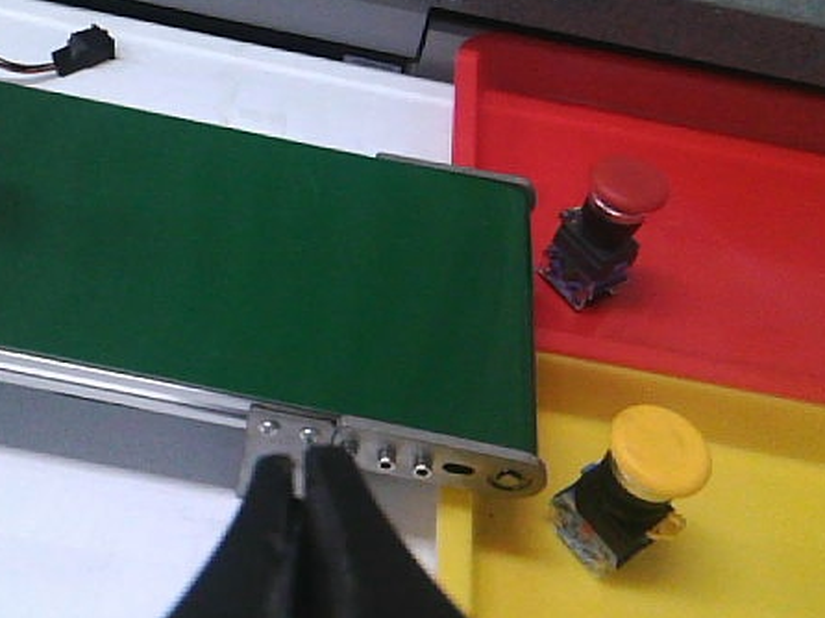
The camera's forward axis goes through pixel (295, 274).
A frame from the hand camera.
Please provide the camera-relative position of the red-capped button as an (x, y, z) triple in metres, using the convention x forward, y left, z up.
[0.435, -0.158, 0.043]
